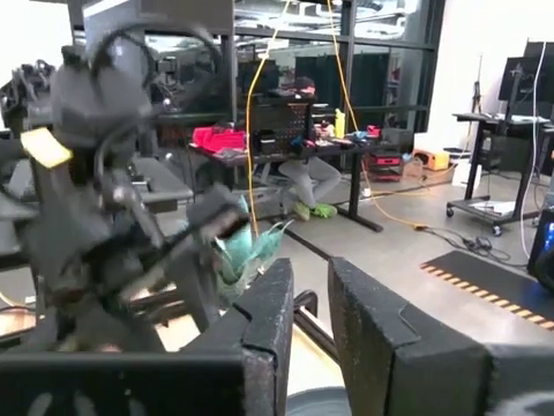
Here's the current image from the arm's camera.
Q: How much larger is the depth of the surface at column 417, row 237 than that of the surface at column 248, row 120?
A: around 89cm
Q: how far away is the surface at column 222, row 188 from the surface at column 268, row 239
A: around 40cm
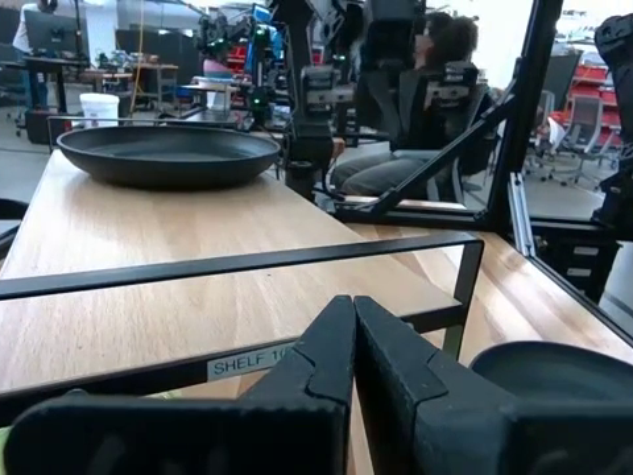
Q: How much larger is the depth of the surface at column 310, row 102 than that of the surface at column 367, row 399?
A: around 60cm
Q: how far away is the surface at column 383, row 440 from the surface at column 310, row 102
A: around 67cm
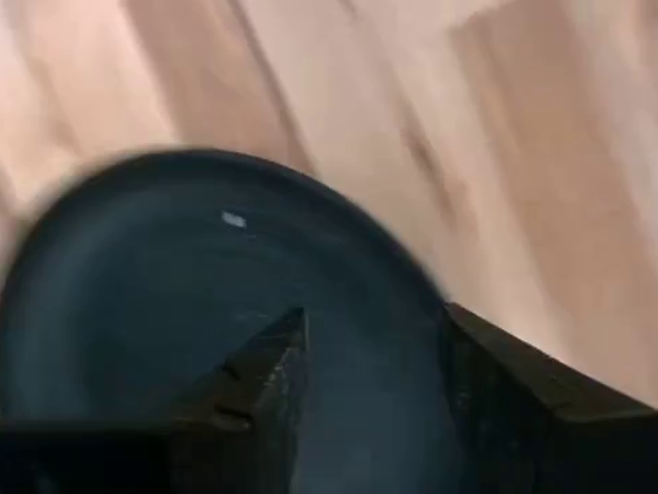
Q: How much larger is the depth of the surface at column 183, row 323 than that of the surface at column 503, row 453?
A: around 9cm
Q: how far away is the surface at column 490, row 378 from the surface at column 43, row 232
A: around 17cm
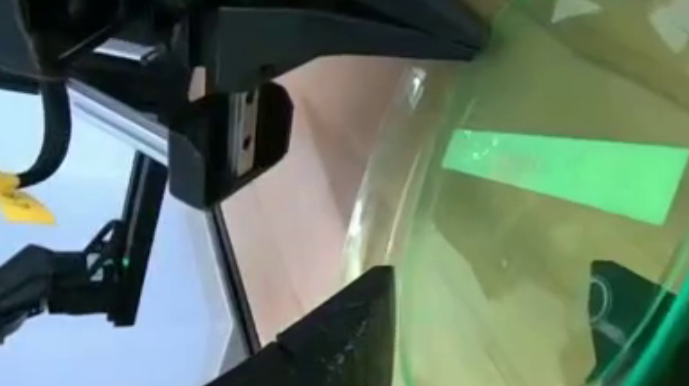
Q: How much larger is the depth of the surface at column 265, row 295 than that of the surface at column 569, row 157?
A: around 18cm
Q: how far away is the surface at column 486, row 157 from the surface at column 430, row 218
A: around 3cm
